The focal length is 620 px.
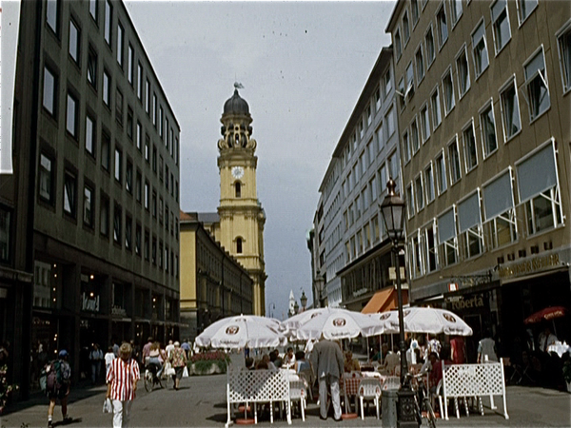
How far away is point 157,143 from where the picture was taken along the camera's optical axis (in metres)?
47.0

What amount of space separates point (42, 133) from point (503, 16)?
1661 cm

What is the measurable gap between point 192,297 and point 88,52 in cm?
3926

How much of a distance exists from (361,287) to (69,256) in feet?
98.1

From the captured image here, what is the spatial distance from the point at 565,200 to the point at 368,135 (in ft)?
99.1

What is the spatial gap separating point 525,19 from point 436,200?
12219 millimetres

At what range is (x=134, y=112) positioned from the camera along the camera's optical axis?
39.1m

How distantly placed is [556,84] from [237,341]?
11075 mm

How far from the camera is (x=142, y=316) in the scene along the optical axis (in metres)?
41.1

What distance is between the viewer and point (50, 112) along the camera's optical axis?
23.5 meters

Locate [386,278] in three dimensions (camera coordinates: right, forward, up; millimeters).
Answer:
(6601, 40656, -4184)

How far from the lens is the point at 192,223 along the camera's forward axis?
214ft

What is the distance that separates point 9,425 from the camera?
14.7 metres

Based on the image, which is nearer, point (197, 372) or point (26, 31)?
point (26, 31)

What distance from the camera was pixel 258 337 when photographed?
46.7 feet

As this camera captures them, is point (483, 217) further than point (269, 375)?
Yes

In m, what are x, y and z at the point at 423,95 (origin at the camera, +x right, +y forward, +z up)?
(6.99, 31.73, 6.02)

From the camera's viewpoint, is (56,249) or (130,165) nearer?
(56,249)

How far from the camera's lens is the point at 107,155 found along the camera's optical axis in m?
32.5

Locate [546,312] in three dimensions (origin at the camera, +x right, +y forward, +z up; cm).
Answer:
(721, 1722, -272)

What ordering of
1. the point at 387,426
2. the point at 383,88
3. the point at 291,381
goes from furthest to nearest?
the point at 383,88 → the point at 291,381 → the point at 387,426

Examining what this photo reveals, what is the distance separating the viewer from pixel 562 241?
1714 cm

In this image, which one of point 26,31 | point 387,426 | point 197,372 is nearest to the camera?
point 387,426
